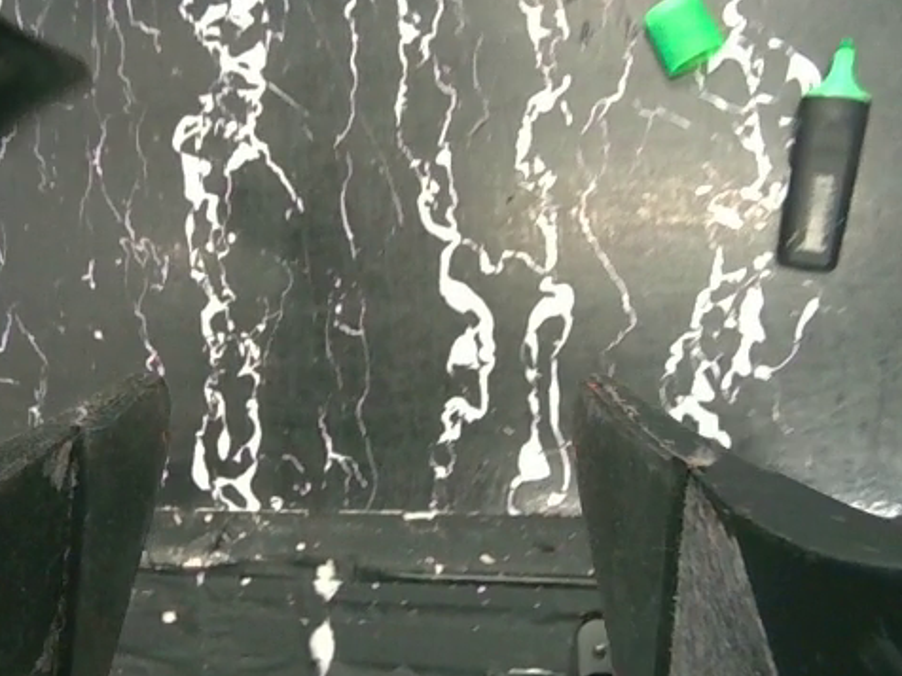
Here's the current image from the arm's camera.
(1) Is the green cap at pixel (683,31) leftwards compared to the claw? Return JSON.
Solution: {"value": false}
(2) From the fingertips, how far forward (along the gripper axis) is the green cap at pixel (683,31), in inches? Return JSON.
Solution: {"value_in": 10}
